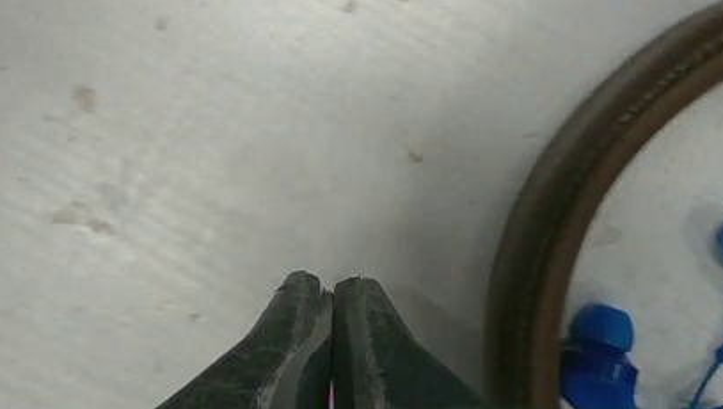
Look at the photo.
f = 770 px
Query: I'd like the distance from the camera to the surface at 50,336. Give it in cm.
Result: 17.3 cm
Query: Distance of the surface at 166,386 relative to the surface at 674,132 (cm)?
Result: 12.5 cm
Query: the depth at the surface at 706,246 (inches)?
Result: 6.6 in
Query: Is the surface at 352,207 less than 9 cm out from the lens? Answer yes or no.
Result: no
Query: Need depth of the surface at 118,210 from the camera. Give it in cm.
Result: 16.8 cm
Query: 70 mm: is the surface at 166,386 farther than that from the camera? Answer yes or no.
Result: yes
